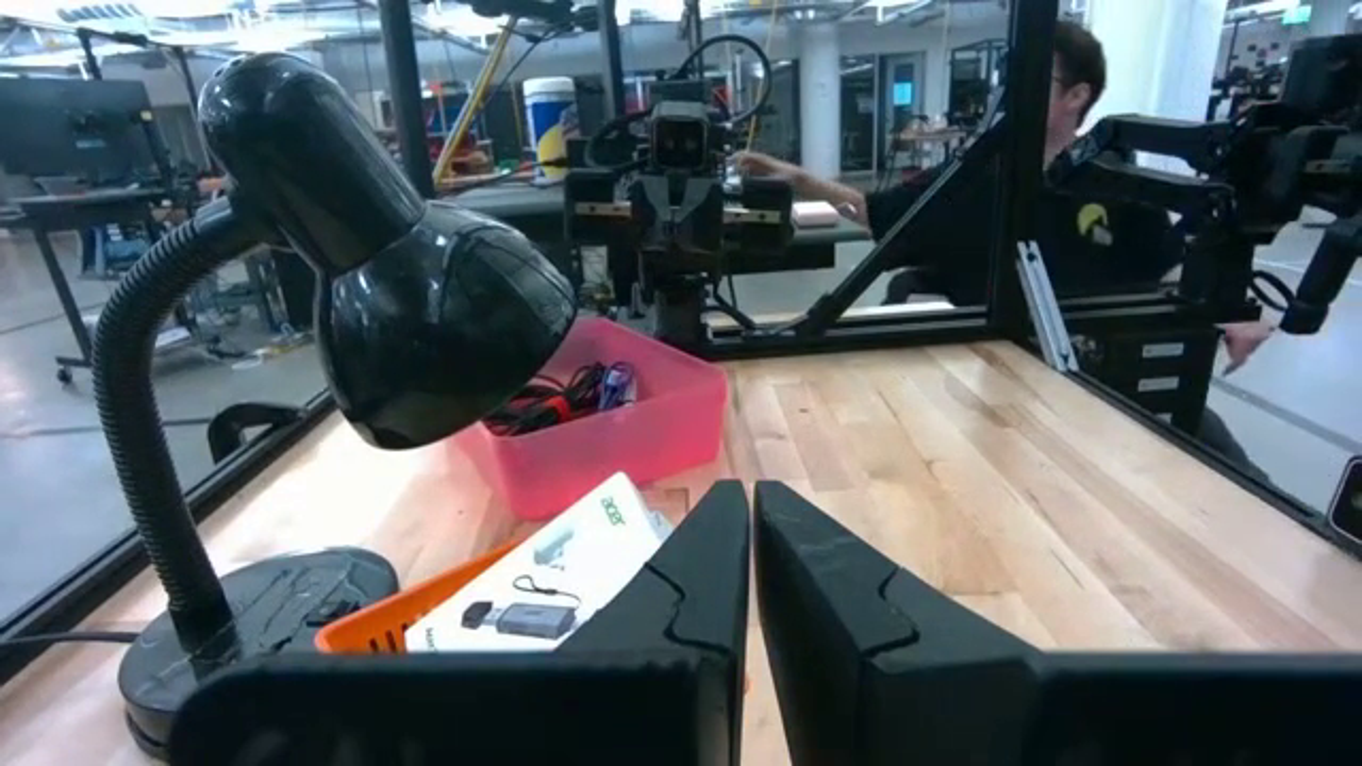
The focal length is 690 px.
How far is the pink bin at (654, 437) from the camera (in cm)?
54.0
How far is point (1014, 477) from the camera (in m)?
0.464
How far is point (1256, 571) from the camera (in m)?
0.360
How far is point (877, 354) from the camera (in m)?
0.717
